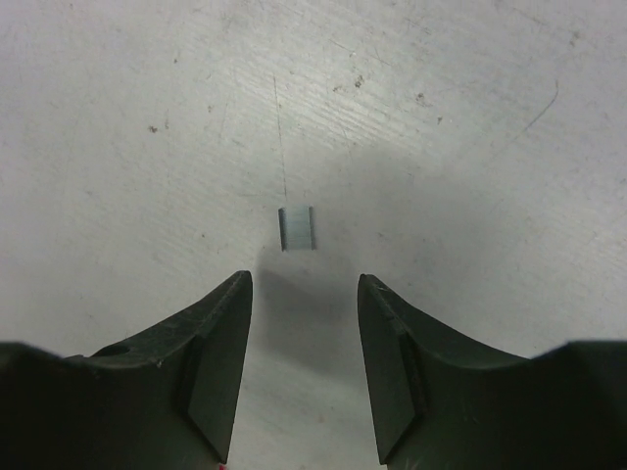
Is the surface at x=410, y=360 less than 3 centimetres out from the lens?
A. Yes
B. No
B
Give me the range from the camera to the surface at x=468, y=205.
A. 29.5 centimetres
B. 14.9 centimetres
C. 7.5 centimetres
B
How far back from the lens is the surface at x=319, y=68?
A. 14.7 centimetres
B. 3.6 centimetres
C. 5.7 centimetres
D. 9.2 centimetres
A
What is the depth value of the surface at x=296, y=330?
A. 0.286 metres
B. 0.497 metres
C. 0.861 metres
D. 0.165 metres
D
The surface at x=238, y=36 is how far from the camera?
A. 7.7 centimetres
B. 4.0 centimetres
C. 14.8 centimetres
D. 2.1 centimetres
C
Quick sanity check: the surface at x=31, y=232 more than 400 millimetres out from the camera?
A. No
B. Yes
A
